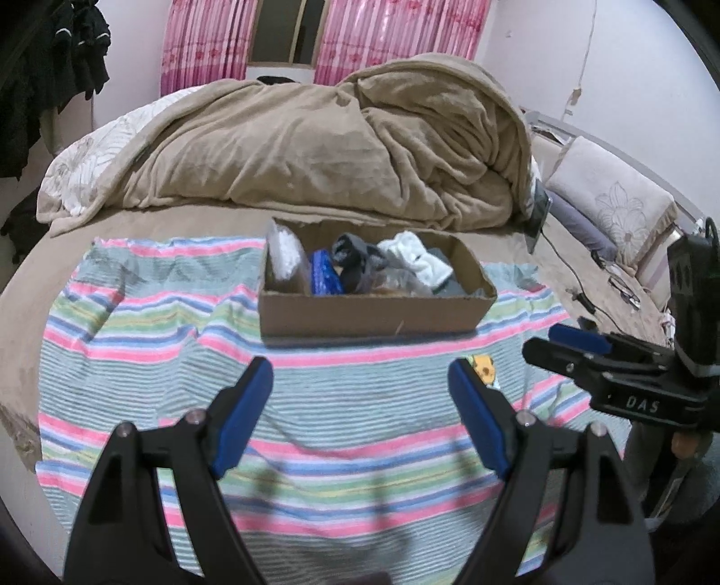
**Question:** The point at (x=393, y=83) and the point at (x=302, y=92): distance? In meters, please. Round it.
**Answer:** 0.26

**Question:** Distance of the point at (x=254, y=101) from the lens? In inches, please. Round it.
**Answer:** 20

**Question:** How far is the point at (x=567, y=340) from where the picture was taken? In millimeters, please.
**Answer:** 179

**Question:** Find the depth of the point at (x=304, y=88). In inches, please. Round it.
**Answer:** 23

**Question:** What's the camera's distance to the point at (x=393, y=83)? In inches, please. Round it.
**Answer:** 18

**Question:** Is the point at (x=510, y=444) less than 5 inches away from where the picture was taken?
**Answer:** Yes

